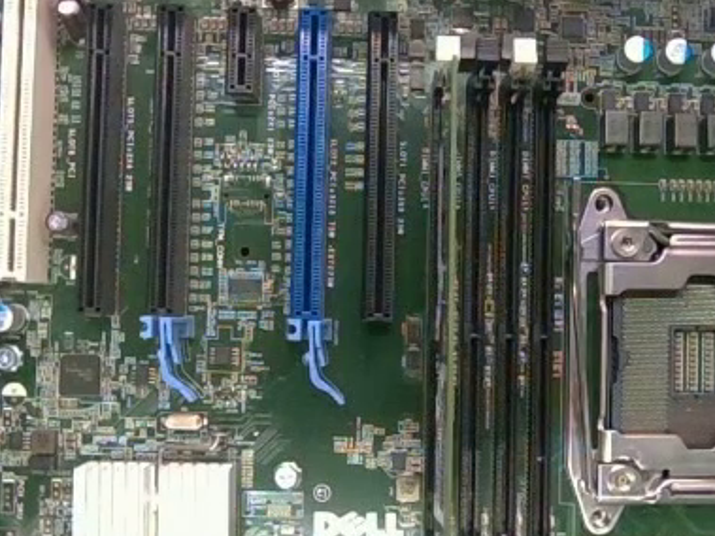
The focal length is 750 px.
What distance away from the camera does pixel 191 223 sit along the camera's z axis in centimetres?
22.7

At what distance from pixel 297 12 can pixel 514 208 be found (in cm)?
8.9

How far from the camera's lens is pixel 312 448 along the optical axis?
220 mm

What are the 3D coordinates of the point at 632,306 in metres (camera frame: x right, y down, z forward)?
(0.082, 0.012, 0.216)

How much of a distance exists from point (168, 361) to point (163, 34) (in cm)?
9.5

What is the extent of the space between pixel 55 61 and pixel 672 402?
210 mm

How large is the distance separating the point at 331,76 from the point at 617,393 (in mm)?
128

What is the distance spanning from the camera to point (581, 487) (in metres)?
0.214

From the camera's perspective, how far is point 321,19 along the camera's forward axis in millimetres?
222

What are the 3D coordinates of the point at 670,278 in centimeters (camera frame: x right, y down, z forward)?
(9.2, 0.3, 21.2)

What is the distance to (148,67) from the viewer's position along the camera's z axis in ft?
0.758

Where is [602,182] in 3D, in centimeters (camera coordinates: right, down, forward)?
(7.5, -2.6, 22.2)

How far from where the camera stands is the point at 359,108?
22.8 cm

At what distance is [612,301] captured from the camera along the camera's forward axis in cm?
21.6

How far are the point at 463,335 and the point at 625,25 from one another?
0.108 m

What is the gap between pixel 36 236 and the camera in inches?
8.63

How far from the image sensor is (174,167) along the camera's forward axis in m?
0.223
